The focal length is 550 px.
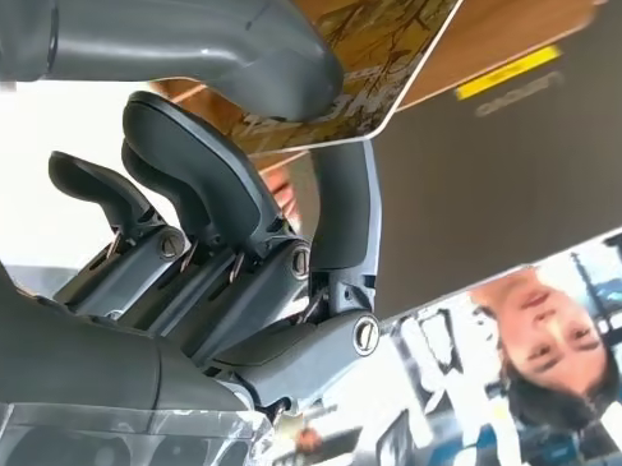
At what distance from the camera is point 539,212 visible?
34.3 cm

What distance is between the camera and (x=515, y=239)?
0.340m

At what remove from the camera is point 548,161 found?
35.5cm

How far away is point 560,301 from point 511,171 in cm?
59.1

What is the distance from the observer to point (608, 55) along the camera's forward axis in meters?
0.371

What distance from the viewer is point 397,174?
15.33 inches

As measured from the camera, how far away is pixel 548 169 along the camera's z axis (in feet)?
1.157

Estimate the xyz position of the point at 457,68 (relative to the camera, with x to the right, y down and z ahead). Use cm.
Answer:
(7.4, -8.3, 27.3)

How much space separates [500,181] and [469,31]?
119 mm

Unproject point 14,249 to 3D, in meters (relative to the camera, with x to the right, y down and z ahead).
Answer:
(-0.338, 0.019, 0.639)

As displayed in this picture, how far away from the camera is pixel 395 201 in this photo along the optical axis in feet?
1.249

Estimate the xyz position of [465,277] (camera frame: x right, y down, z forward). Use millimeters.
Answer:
(97, 28, 341)

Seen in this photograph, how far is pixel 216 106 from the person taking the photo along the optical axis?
270 mm

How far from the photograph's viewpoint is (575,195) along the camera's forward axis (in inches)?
13.36
